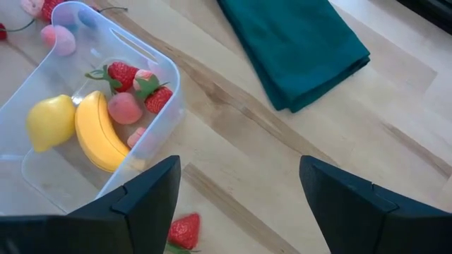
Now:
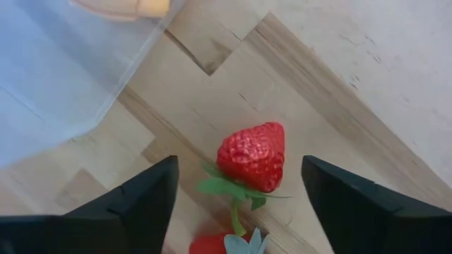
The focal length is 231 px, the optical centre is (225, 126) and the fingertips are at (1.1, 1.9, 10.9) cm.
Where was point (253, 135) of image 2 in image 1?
[181, 222]
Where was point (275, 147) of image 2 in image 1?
[191, 227]
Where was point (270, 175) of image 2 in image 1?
[188, 240]
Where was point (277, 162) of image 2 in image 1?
[191, 234]
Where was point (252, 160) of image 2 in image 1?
[179, 234]
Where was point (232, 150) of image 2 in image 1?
[171, 230]
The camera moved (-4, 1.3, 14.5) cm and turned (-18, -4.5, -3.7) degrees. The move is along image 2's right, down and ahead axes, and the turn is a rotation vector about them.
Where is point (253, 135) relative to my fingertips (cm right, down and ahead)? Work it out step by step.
In image 1: (181, 222)
Lens distortion: small
With the camera's turn undone = (181, 222) rotated by (18, 4.5, 3.7) degrees = (199, 142)
Parallax in x = 199 − 253 = -54 px
Pixels from centre = 199 − 225 = -26 px
Depth = (focal length × move right − pixels from centre × move ahead) ÷ parallax = (231 × (-4) − (-26) × 14.5) ÷ (-54) = (-924 − (-377)) ÷ (-54) = -547 ÷ (-54) = 10.1 cm
Right of the camera = (x − centre x) × depth ÷ focal length = (253 − 225) × 10.1 ÷ 231 = 1.2 cm
Down from the camera = (y − centre y) × depth ÷ focal length = (135 − 126) × 10.1 ÷ 231 = 0.4 cm
From the fingertips = (right, down, depth) − fingertips = (1.2, 0.4, 10.1) − (1.1, 1.9, 10.9) = (0.1, -1.5, -0.8) cm
Between the fingers? maybe
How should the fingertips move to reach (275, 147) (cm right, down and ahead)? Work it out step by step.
In image 1: (191, 227)
Lens distortion: small
With the camera's turn undone = (191, 227) rotated by (18, 4.5, 3.7) degrees = (208, 147)
Parallax in x = 208 − 275 = -67 px
Pixels from centre = 208 − 225 = -17 px
Depth = (focal length × move right − pixels from centre × move ahead) ÷ parallax = (231 × (-4) − (-17) × 14.5) ÷ (-67) = (-924 − (-246.5)) ÷ (-67) = -677.5 ÷ (-67) = 10.1 cm
Right of the camera = (x − centre x) × depth ÷ focal length = (275 − 225) × 10.1 ÷ 231 = 2.2 cm
Down from the camera = (y − centre y) × depth ÷ focal length = (147 − 126) × 10.1 ÷ 231 = 0.9 cm
From the fingertips = (right, down, depth) − fingertips = (2.2, 0.9, 10.1) − (1.1, 1.9, 10.9) = (1.1, -1.0, -0.8) cm
Between the fingers? maybe
